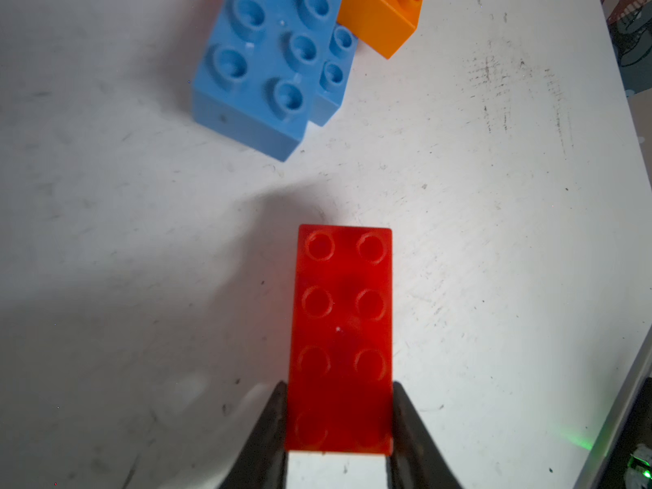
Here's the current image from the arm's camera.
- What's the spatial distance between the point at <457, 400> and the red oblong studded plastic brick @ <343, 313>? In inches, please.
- 4.7 in.
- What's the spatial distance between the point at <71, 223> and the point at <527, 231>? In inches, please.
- 9.8 in.
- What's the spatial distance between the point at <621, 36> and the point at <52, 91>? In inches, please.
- 21.4 in.
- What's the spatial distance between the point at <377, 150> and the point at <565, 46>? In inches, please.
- 9.8 in.
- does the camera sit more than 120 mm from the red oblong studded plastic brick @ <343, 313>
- No.
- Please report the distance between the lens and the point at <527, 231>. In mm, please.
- 194 mm.
